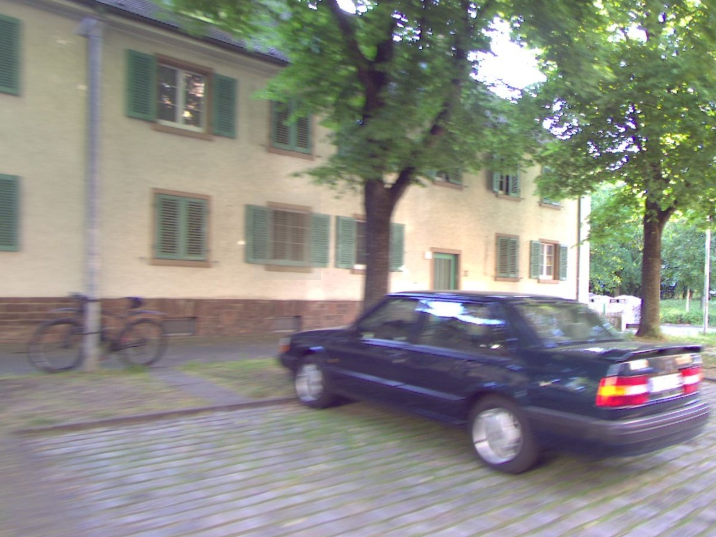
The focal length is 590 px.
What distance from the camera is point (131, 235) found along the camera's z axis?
497 inches

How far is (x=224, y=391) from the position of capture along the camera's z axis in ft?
23.5

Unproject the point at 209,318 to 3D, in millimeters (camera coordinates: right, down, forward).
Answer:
(-3361, 1114, 13582)

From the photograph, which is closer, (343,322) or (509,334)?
(509,334)

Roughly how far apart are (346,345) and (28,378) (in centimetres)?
399

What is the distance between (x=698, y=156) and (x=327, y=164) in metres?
8.11

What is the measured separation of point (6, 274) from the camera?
11.2 meters

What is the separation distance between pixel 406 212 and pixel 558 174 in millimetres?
4403

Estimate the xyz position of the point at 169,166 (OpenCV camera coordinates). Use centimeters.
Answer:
(-409, -211, 1314)

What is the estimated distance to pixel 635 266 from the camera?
168 ft

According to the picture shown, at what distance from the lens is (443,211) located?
1833 centimetres

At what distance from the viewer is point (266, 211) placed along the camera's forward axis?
1447 centimetres

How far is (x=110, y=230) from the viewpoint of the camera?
40.5 feet

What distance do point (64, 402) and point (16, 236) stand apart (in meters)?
6.17

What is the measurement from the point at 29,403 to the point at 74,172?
6940 millimetres

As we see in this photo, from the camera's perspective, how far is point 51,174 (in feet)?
38.6

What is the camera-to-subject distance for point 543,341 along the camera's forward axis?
4497 millimetres

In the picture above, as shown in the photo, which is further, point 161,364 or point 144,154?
point 144,154

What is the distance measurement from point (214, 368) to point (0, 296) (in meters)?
5.21

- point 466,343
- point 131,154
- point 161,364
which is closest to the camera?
point 466,343

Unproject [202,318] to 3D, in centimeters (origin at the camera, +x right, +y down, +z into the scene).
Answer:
(-350, 110, 1348)

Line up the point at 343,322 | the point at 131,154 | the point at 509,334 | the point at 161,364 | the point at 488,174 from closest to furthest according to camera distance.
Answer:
1. the point at 509,334
2. the point at 343,322
3. the point at 161,364
4. the point at 131,154
5. the point at 488,174

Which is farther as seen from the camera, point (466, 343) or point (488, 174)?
point (488, 174)
